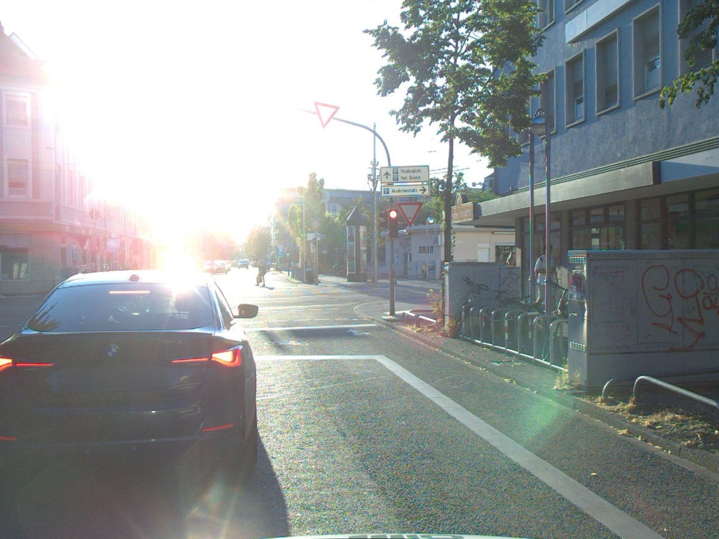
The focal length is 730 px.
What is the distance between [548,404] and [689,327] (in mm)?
2241

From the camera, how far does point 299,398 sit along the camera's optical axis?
837cm

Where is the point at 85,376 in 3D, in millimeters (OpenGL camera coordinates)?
(-1748, -652, -4658)

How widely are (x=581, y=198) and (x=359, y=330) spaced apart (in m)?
5.94

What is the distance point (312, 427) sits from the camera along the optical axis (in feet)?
70.1

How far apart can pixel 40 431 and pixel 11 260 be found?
3906 centimetres

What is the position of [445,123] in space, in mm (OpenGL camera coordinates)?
(1865, 3024, -15745)

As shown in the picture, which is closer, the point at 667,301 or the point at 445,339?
the point at 667,301

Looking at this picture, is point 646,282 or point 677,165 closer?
point 646,282

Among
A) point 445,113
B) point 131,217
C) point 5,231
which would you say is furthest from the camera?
point 131,217

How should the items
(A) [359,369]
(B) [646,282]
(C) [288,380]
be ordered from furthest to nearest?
(A) [359,369], (C) [288,380], (B) [646,282]

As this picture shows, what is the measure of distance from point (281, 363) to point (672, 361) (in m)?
5.68

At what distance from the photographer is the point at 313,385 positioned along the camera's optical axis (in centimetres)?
939

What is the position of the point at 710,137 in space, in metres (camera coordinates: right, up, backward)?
(6.88, 2.47, -14.14)

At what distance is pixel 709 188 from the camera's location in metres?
14.3

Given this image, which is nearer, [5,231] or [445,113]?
[445,113]

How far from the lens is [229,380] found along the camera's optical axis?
470 cm

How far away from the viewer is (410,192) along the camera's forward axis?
2202 cm

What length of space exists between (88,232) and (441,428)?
4440cm

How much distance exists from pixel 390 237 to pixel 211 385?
65247mm

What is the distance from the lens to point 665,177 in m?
13.0

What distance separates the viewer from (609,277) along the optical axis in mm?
8804

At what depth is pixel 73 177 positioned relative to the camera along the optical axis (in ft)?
151
